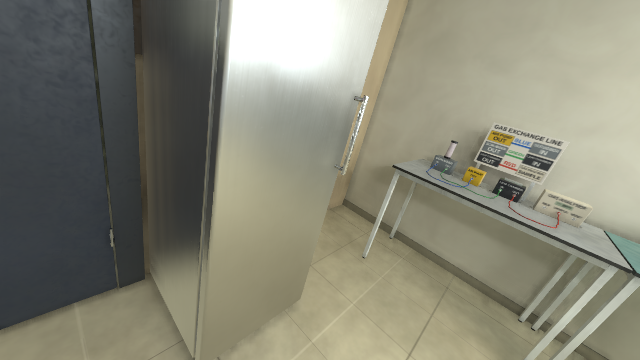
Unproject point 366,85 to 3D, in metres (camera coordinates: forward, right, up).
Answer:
(2.168, 0.422, 0.857)

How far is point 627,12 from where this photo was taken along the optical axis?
1.338 metres

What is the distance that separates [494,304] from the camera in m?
1.898

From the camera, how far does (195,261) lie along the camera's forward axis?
863mm

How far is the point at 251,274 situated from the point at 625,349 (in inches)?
93.55

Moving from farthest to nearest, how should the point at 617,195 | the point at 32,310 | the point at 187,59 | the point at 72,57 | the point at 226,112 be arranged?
the point at 617,195 > the point at 32,310 > the point at 72,57 > the point at 187,59 > the point at 226,112

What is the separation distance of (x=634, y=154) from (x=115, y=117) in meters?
2.685

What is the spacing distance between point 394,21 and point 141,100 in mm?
2025

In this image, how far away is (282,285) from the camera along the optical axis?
47.67 inches

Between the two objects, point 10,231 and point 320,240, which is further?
point 320,240

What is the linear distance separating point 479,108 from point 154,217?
7.425 feet

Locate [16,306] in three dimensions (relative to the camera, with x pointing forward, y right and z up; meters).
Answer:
(1.001, -1.270, -0.529)

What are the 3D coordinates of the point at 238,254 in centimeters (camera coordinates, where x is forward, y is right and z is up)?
(87.3, -29.7, -27.2)

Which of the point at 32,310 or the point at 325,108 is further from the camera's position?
the point at 32,310

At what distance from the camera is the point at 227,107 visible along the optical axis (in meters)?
0.605

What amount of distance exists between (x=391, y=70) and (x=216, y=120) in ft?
6.814

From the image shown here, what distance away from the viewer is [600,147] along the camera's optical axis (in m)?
1.469

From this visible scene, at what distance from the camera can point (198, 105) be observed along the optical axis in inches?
26.74

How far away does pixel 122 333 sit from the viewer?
43.27 inches

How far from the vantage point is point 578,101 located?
1503mm

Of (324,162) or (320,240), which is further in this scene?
(320,240)

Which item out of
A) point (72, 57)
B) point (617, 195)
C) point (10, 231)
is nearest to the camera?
point (72, 57)

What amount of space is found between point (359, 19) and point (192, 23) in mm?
515
